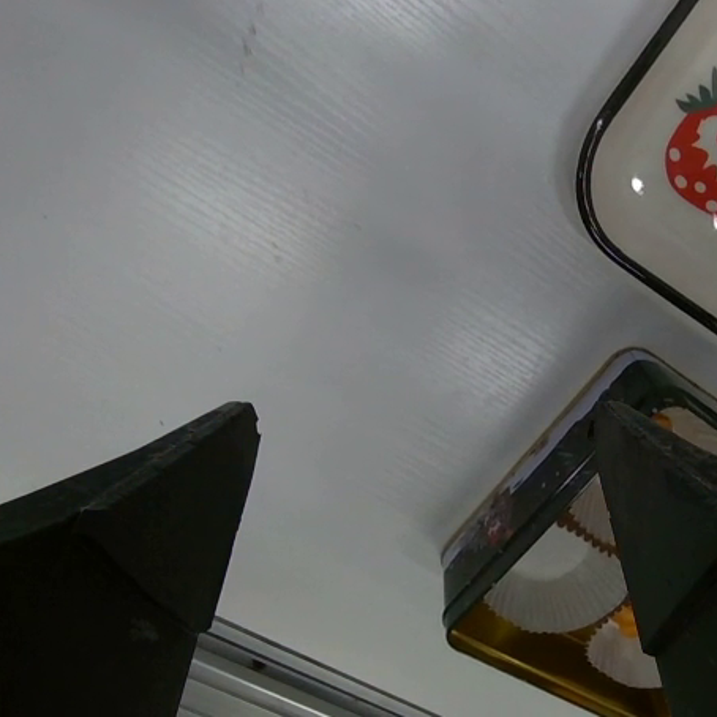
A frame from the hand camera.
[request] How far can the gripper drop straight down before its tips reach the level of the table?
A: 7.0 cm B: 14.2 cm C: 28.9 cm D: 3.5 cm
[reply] B: 14.2 cm
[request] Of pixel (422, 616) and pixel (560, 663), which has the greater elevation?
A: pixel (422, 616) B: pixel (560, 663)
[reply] B: pixel (560, 663)
